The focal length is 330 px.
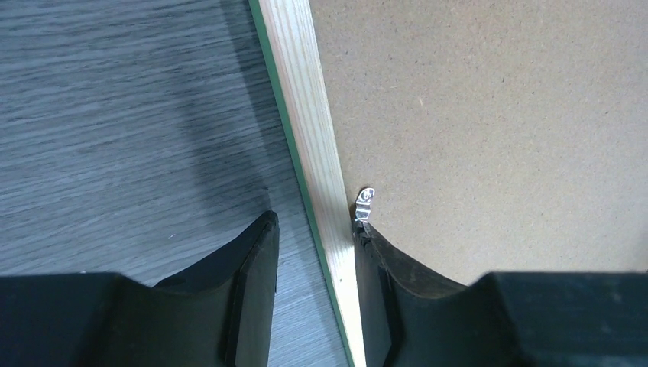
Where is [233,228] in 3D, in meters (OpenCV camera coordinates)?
(-0.041, 0.020, 0.149)

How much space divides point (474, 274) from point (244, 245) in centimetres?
17.4

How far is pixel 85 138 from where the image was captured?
4.36 inches

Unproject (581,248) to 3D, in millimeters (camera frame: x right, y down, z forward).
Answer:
(202, 51, 257)

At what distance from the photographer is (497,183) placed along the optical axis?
18.5 centimetres

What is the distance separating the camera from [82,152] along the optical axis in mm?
112

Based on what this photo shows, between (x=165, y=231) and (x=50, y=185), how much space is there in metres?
0.042

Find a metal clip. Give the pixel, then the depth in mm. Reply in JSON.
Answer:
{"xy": [366, 202], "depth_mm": 158}

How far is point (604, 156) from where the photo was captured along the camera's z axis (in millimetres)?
208

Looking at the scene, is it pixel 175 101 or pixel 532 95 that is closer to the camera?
pixel 175 101

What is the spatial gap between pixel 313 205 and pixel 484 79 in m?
0.096

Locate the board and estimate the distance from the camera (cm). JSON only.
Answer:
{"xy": [489, 115], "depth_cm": 16.0}

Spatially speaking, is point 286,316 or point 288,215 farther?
point 286,316

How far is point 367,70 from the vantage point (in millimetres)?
129

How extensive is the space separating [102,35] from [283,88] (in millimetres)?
57

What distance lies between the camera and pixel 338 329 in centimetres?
21.2

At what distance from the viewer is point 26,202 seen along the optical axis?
0.372 ft

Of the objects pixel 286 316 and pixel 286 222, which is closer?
pixel 286 222

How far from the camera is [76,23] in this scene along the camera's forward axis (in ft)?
0.315
